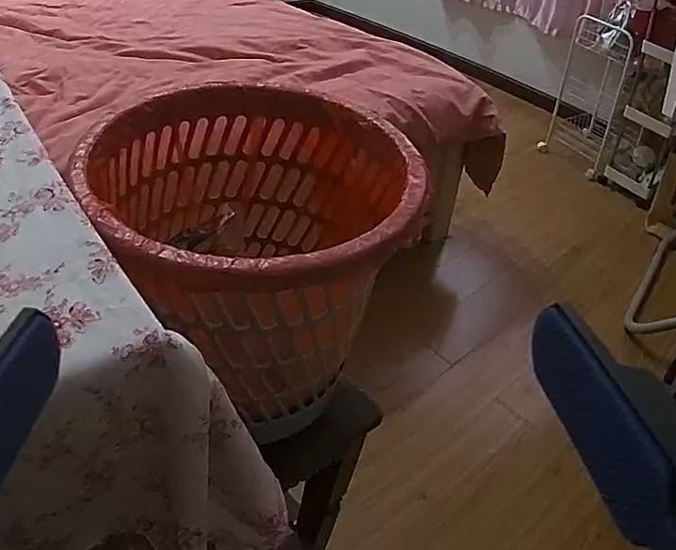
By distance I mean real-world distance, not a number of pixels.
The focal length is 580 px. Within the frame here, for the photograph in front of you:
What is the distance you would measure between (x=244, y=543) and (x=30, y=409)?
31.9cm

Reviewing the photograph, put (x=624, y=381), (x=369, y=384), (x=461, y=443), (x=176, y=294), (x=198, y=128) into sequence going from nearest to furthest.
(x=624, y=381), (x=176, y=294), (x=198, y=128), (x=461, y=443), (x=369, y=384)

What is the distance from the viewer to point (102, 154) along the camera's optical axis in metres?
0.44

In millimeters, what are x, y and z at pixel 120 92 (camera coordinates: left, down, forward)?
(444, -361, 1070)

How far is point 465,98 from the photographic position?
4.239 ft

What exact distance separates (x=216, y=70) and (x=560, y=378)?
123.1cm

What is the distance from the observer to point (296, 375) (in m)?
0.46

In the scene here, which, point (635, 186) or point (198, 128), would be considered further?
point (635, 186)

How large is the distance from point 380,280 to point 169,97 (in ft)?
3.34

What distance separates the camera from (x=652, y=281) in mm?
1512

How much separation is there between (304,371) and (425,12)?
2753mm

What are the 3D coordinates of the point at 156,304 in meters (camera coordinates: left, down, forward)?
(0.118, 0.022, 0.366)

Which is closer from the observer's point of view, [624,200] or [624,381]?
[624,381]

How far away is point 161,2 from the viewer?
64.15 inches

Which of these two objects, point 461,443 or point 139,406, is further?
point 461,443

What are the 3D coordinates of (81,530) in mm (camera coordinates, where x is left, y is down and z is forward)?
(151, 166, 307)

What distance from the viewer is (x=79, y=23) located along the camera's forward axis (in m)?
1.42

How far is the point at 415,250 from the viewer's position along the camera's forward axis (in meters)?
1.57

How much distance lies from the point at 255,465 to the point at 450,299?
3.769ft

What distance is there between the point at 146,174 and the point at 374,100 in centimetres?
73.8

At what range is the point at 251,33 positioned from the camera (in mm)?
1432

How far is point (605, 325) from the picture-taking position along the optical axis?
4.599ft

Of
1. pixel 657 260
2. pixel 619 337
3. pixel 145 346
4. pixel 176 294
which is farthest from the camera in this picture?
pixel 657 260
